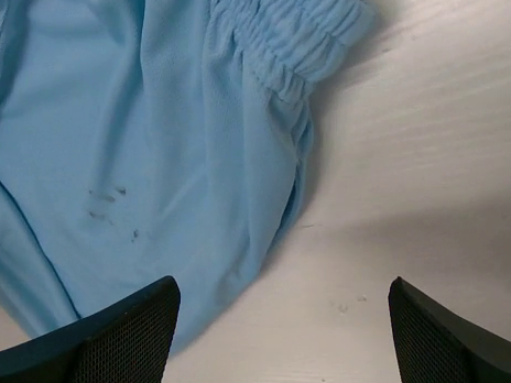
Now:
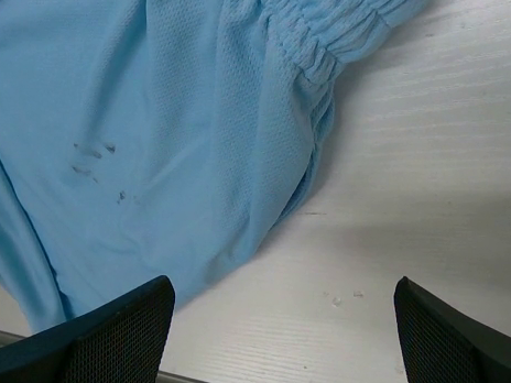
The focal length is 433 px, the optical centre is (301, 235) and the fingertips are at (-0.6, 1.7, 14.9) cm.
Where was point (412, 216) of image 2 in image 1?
[399, 216]
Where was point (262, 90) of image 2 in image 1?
[244, 116]
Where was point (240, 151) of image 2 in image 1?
[234, 175]
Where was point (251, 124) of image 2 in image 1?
[240, 149]
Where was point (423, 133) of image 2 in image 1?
[399, 138]
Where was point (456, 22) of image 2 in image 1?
[409, 36]
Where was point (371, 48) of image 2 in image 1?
[332, 67]
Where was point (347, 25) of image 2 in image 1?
[307, 49]
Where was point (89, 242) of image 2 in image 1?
[108, 281]
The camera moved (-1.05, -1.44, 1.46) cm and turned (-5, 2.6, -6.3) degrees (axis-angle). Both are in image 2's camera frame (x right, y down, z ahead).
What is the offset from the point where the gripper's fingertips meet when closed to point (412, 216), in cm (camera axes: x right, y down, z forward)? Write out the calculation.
In image 1: (399, 216)
Lens distortion: small
With the camera's turn undone = (399, 216) rotated by (5, -2.6, 6.3) degrees = (383, 188)
Disparity in x = 383 - 412 = -29 px
Pixels from centre = 383 - 301 = 82 px
Depth = (focal length * move right - pixels from centre * move ahead) / disparity = (433 * (-1.05) - 82 * 1.46) / (-29) = (-454.65 - 119.72) / (-29) = -574.37 / (-29) = 19.8 cm
Right of the camera = (x - centre x) * depth / focal length = (412 - 301) * 19.8 / 433 = 5.1 cm
Down from the camera = (y - centre y) * depth / focal length = (216 - 235) * 19.8 / 433 = -0.9 cm
Offset = (right, down, depth) - fingertips = (5.1, -0.9, 19.8) - (-0.6, 1.7, 14.9) = (5.7, -2.6, 4.9) cm
Is that point where the fingertips would close? no
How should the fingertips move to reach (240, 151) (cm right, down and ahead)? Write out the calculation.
In image 1: (234, 175)
Lens distortion: small
With the camera's turn undone = (234, 175) rotated by (5, -2.6, 6.3) degrees = (222, 127)
Disparity in y = 127 - 151 = -24 px
Pixels from centre = 127 - 235 = -108 px
Depth = (focal length * move down - pixels from centre * move ahead) / disparity = (433 * (-1.44) - (-108) * 1.46) / (-24) = (-623.52 - (-157.68)) / (-24) = -465.84 / (-24) = 19.4 cm
Right of the camera = (x - centre x) * depth / focal length = (240 - 301) * 19.4 / 433 = -2.7 cm
Down from the camera = (y - centre y) * depth / focal length = (151 - 235) * 19.4 / 433 = -3.8 cm
Offset = (right, down, depth) - fingertips = (-2.7, -3.8, 19.4) - (-0.6, 1.7, 14.9) = (-2.1, -5.5, 4.5) cm
Is that point where the fingertips would close? no
